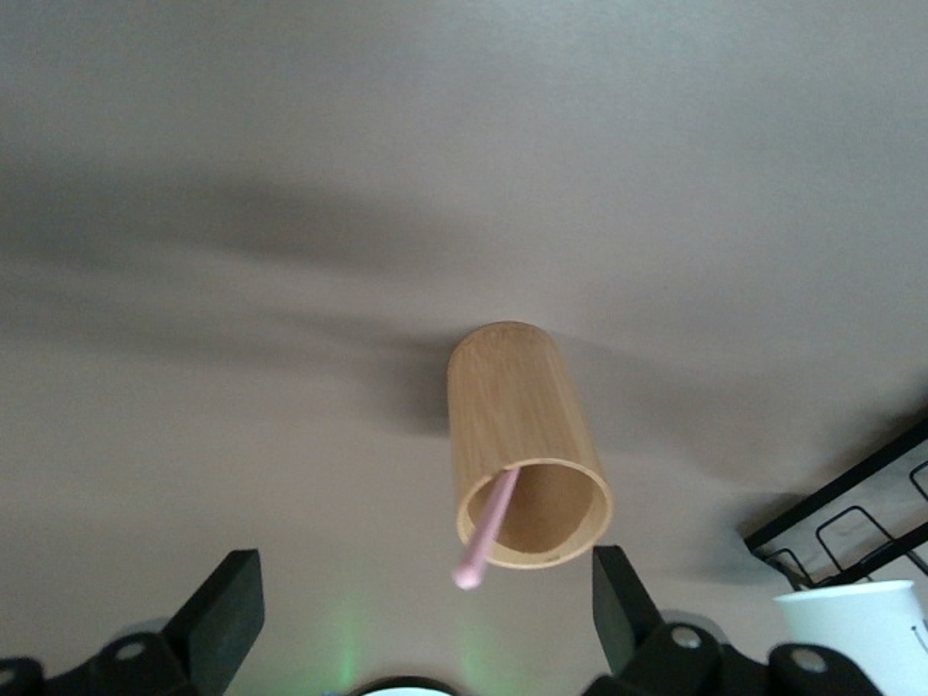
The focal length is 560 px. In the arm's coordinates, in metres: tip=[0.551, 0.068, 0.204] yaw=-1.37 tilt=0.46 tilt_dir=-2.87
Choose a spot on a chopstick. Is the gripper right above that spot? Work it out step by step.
Chopstick: pixel (487, 532)
Spot straight below the gripper: (432, 265)
Error right in the picture ~ 0.020 m
Error up in the picture ~ -0.033 m
Picture right, in the arm's axes = (cos(yaw), sin(yaw)) = (cos(-1.37), sin(-1.37)) = (0.199, -0.980)
Picture up, in the arm's axes = (-sin(yaw), cos(yaw)) = (0.980, 0.199)
Move = error right * picture right + error up * picture up = 0.020 * (0.199, -0.980) + (-0.033) * (0.980, 0.199) = (-0.028, -0.026) m
New position = tip + move = (0.551, 0.068) + (-0.028, -0.026) = (0.523, 0.042) m
Length of the move = sqrt((-0.028)**2 + (-0.026)**2) = 0.038 m
Lined up (within 0.02 m)? 0.038 >= 0.02, so no
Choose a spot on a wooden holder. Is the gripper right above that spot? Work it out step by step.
Wooden holder: pixel (525, 444)
Spot straight below the gripper: (432, 265)
Error right in the picture ~ 0.043 m
Error up in the picture ~ -0.043 m
Picture right, in the arm's axes = (cos(yaw), sin(yaw)) = (cos(-1.37), sin(-1.37)) = (0.199, -0.980)
Picture up, in the arm's axes = (-sin(yaw), cos(yaw)) = (0.980, 0.199)
Move = error right * picture right + error up * picture up = 0.043 * (0.199, -0.980) + (-0.043) * (0.980, 0.199) = (-0.034, -0.051) m
New position = tip + move = (0.551, 0.068) + (-0.034, -0.051) = (0.517, 0.017) m
Length of the move = sqrt((-0.034)**2 + (-0.051)**2) = 0.061 m
Lined up (within 0.02 m)? 0.061 >= 0.02, so no
